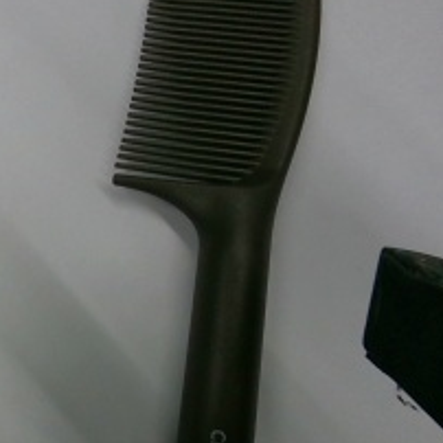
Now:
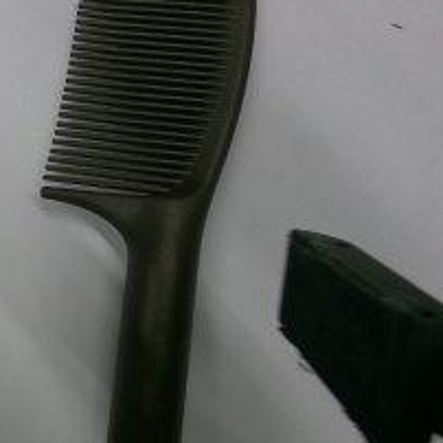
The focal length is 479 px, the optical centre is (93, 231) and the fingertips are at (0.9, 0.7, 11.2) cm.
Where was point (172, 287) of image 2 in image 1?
[245, 273]
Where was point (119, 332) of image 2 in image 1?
[190, 321]
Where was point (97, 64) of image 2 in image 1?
[167, 60]
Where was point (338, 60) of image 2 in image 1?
[399, 61]
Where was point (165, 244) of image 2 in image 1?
[238, 231]
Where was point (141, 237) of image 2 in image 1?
[212, 225]
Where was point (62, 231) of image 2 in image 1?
[129, 218]
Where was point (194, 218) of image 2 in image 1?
[266, 206]
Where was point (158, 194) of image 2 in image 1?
[230, 182]
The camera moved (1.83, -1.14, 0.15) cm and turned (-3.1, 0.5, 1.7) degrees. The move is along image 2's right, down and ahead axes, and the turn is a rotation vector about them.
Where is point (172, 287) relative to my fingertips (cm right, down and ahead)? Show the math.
Match in image 1: (245, 273)
Lens distortion: small
Corrected for the turn = (245, 273) rotated by (3.1, -0.5, -1.7) degrees = (241, 242)
Disparity in x = 241 - 172 = 69 px
Pixels from centre = 241 - 93 = 148 px
Depth = (focal length * move right - pixels from centre * move ahead) / disparity = (479 * 1.83 - 148 * 0.15) / 69 = (876.57 - 22.2) / 69 = 854.37 / 69 = 12.4 cm
Right of the camera = (x - centre x) * depth / focal length = (172 - 93) * 12.4 / 479 = 2.0 cm
Down from the camera = (y - centre y) * depth / focal length = (287 - 231) * 12.4 / 479 = 1.4 cm
Offset = (right, down, depth) - fingertips = (2.0, 1.4, 12.4) - (0.9, 0.7, 11.2) = (1.1, 0.7, 1.2) cm
If I closed now, would that point be between the fingertips? maybe
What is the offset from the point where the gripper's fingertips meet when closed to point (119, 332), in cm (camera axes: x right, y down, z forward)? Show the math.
Match in image 1: (190, 321)
Lens distortion: small
Corrected for the turn = (190, 321) rotated by (3.1, -0.5, -1.7) degrees = (187, 291)
Disparity in x = 187 - 119 = 68 px
Pixels from centre = 187 - 93 = 94 px
Depth = (focal length * move right - pixels from centre * move ahead) / disparity = (479 * 1.83 - 94 * 0.15) / 68 = (876.57 - 14.1) / 68 = 862.47 / 68 = 12.7 cm
Right of the camera = (x - centre x) * depth / focal length = (119 - 93) * 12.7 / 479 = 0.7 cm
Down from the camera = (y - centre y) * depth / focal length = (332 - 231) * 12.7 / 479 = 2.7 cm
Offset = (right, down, depth) - fingertips = (0.7, 2.7, 12.7) - (0.9, 0.7, 11.2) = (-0.2, 2.0, 1.5) cm
If I closed now, would that point be between the fingertips? no
